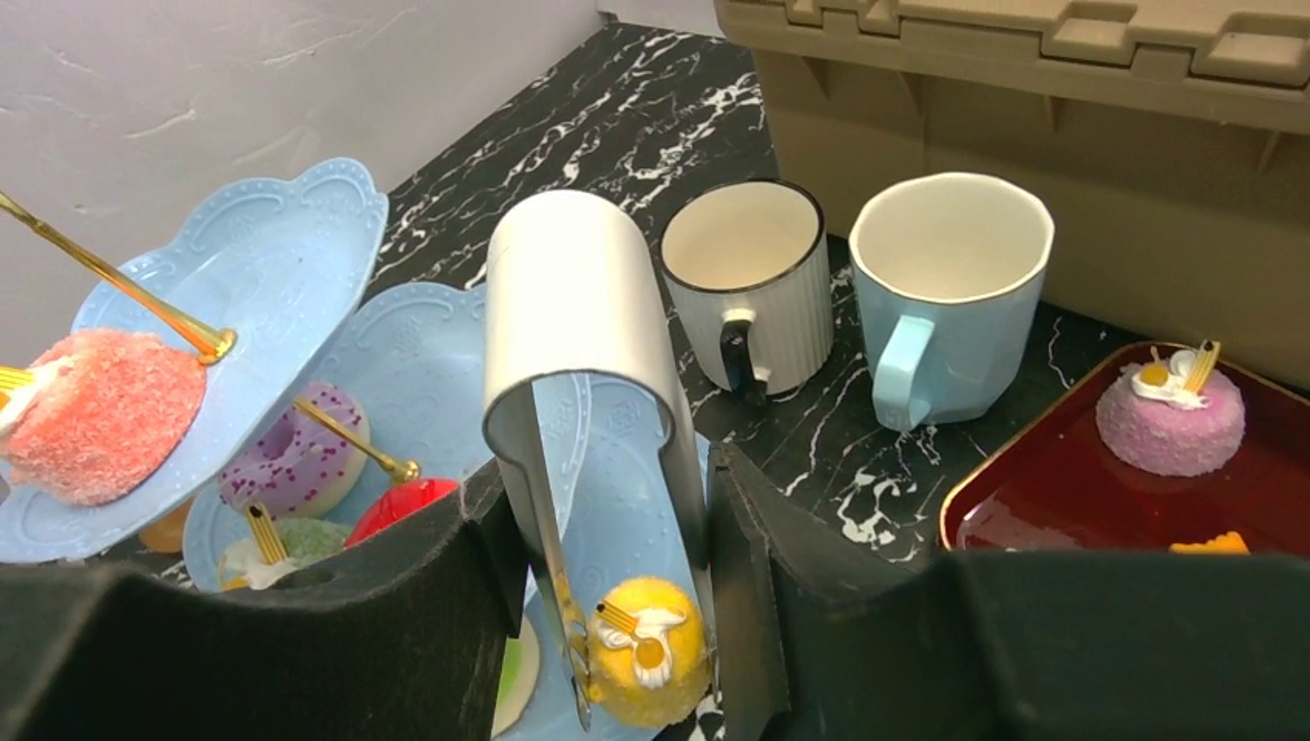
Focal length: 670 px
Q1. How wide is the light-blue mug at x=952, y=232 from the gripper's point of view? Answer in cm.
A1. It's about 8 cm across.

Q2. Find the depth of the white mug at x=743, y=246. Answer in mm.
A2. It's roughly 351 mm from the lens.

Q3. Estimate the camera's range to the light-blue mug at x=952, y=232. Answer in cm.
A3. 30 cm, roughly.

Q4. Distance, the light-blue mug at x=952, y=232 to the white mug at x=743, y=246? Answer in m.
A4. They're about 0.10 m apart.

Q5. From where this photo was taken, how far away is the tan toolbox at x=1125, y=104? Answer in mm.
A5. 245 mm from the camera.

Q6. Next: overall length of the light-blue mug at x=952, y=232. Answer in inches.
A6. It's about 5 in long.

